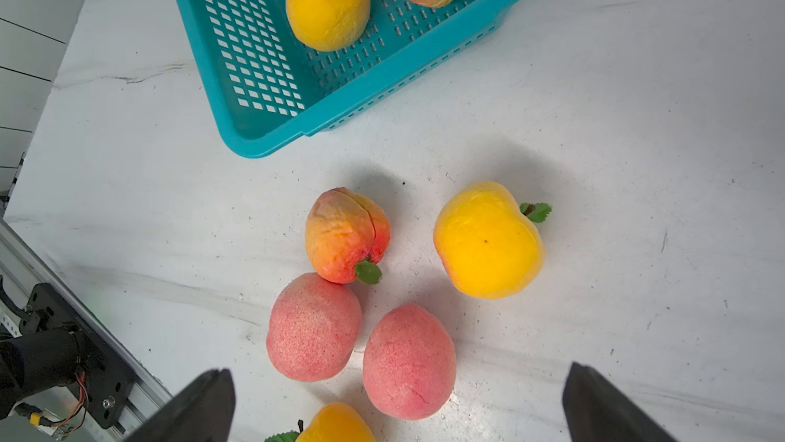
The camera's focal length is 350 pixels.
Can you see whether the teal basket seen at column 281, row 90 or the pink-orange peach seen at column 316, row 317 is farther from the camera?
the teal basket
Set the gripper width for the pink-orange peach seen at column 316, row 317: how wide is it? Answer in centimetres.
~6.8 cm
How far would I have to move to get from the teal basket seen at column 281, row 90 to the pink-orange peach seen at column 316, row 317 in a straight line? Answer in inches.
~7.5 in
